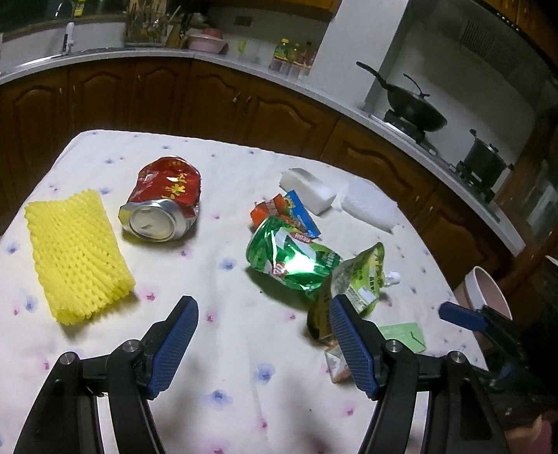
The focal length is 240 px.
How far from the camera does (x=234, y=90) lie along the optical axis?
40.85 inches

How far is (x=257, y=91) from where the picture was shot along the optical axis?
3.235ft

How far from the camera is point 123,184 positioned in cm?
25.6

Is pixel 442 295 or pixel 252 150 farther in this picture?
pixel 252 150

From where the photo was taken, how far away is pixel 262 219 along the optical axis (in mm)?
274

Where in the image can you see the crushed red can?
[163,205]

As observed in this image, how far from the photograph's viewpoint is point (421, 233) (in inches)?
33.45

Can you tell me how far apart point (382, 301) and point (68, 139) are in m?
1.297

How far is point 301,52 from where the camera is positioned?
125.0cm

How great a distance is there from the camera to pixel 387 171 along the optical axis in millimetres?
839

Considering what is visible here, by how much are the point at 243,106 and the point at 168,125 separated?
0.509 meters

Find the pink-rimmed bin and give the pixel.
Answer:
(485,293)

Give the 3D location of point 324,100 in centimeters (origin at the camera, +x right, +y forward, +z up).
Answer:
(18.9, 85.1, 50.4)

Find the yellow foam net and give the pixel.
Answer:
[75, 250]

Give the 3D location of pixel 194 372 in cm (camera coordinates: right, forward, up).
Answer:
(-6.0, 14.4, -10.6)

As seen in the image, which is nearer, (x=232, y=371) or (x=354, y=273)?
(x=232, y=371)

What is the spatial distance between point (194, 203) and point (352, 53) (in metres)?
1.205

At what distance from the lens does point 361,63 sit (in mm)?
809

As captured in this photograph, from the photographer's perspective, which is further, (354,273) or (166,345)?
(354,273)

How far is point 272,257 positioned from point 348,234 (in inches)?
7.26
